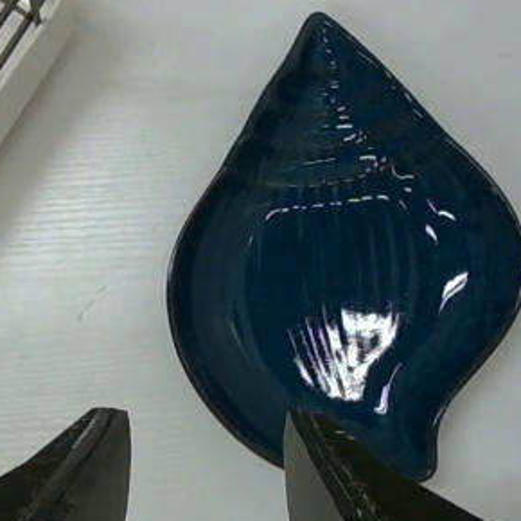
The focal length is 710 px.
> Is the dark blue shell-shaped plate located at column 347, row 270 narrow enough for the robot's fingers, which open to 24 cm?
yep
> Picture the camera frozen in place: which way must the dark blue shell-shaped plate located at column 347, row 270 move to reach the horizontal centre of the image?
left
